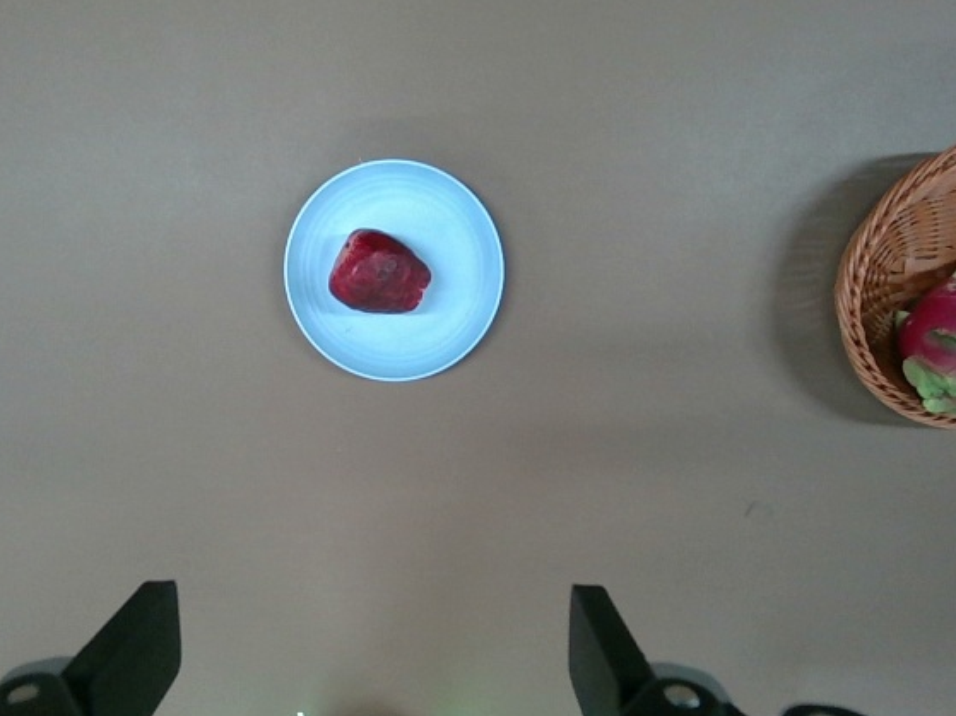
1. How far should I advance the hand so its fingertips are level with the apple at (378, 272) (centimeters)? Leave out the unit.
40
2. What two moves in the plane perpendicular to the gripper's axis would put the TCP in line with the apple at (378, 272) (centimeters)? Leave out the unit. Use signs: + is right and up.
-2, 11
